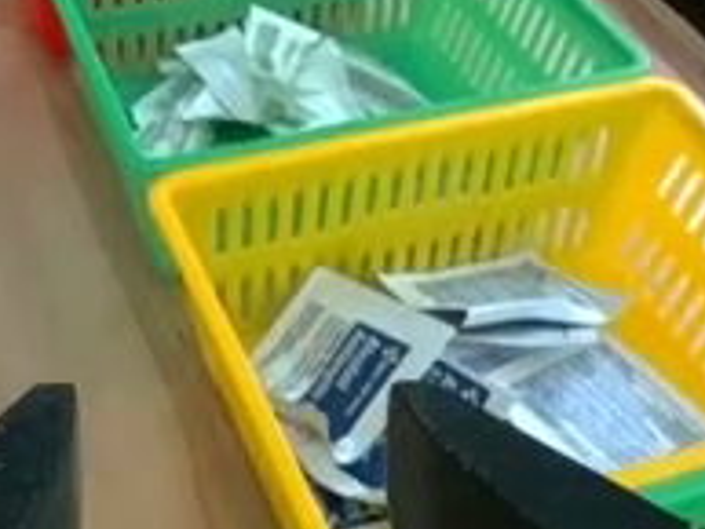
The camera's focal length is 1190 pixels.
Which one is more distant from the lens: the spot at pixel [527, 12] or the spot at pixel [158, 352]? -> The spot at pixel [527, 12] is deeper.
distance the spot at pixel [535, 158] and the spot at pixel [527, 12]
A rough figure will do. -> approx 3 inches
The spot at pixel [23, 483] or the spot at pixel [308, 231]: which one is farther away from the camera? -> That's the spot at pixel [308, 231].
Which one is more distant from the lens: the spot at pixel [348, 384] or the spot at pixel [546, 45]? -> Probably the spot at pixel [546, 45].
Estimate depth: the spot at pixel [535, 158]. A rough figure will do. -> The camera is 13 inches from the spot at pixel [535, 158].
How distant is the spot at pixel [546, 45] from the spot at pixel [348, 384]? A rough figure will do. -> I'd say 6 inches.
